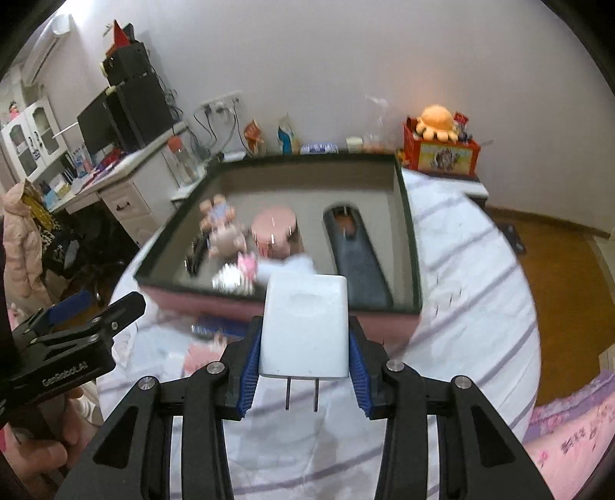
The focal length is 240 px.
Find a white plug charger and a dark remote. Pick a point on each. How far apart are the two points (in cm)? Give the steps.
White plug charger: at (305, 323), depth ≈ 10.1 cm
Dark remote: at (357, 254), depth ≈ 23.3 cm
Gap across the image ≈ 6.4 cm
Depth gap = 23.3 − 10.1 = 13.2 cm
Distance = √(gap across the image² + depth gap²) = √(6.4² + 13.2²) = 14.7 cm
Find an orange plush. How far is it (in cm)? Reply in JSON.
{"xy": [437, 120], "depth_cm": 71.7}
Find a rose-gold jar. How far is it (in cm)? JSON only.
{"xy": [274, 226], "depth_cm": 22.2}
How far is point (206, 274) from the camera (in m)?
0.271
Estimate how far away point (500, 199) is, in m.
1.063
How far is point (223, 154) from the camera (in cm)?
119.8
